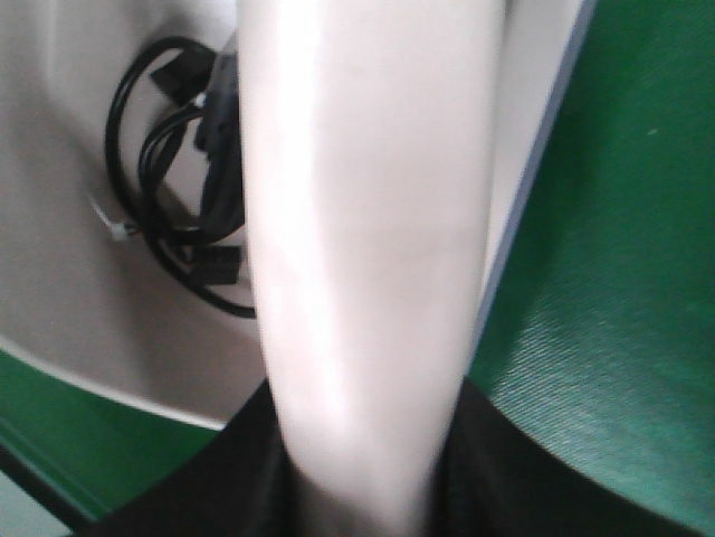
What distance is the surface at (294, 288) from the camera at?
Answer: 9 centimetres
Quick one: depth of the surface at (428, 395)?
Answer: 9 centimetres
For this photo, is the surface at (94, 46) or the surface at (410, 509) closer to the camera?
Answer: the surface at (410, 509)
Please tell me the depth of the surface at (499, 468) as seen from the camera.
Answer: 7 centimetres
